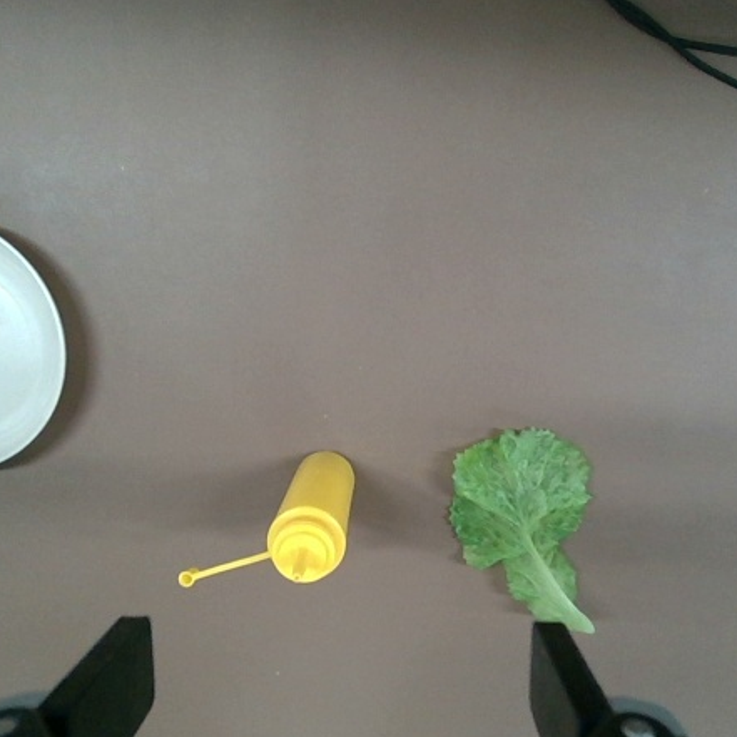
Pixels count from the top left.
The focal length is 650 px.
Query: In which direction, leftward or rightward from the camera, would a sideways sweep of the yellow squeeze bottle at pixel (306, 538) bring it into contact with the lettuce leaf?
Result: Rightward.
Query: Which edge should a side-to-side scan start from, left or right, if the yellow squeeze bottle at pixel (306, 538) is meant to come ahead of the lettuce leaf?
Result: Left.
